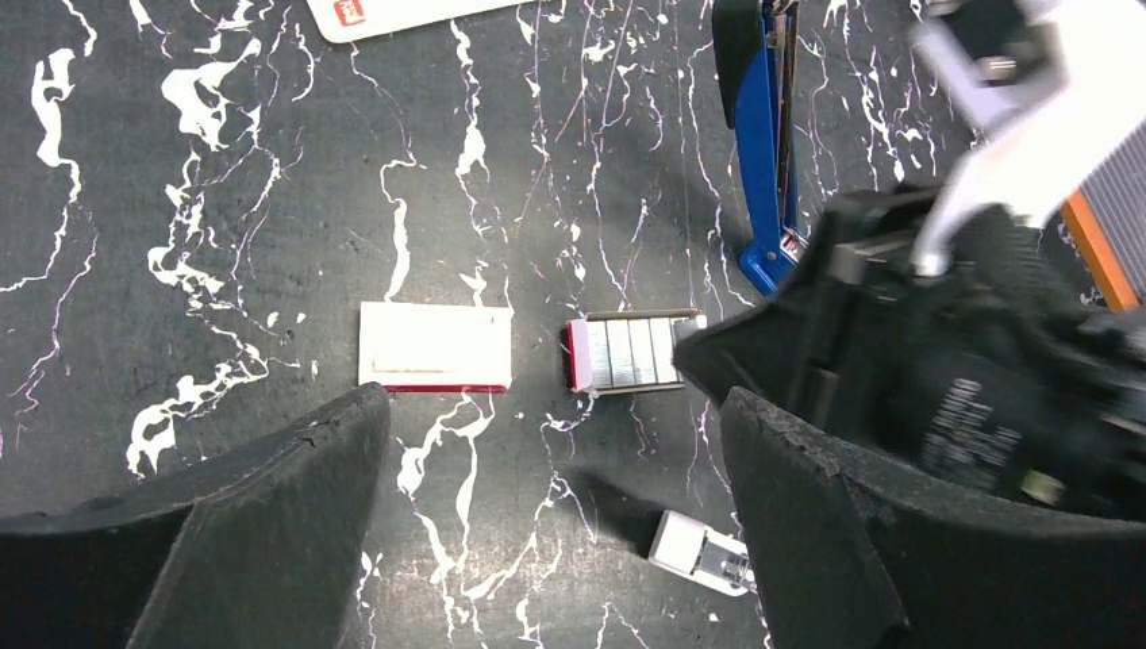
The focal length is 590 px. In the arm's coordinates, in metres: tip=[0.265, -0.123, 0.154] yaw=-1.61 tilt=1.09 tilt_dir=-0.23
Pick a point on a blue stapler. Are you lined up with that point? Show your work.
Blue stapler: at (753, 27)
Spot straight below the gripper: (455, 416)
Gap right in the picture ~ 0.097 m
Gap up in the picture ~ 0.156 m
Picture right, in the arm's axes = (cos(yaw), sin(yaw)) = (cos(-1.61), sin(-1.61)) = (-0.039, -0.999)
Picture up, in the arm's axes = (-sin(yaw), cos(yaw)) = (0.999, -0.039)
Move = gap right * picture right + gap up * picture up = 0.097 * (-0.039, -0.999) + 0.156 * (0.999, -0.039) = (0.152, -0.103) m
Goal = tip + move = (0.265, -0.123) + (0.152, -0.103) = (0.417, -0.226) m
Length of the move = sqrt(0.152**2 + (-0.103)**2) = 0.184 m
Lined up (within 0.02 m)? 0.184 >= 0.02, so no
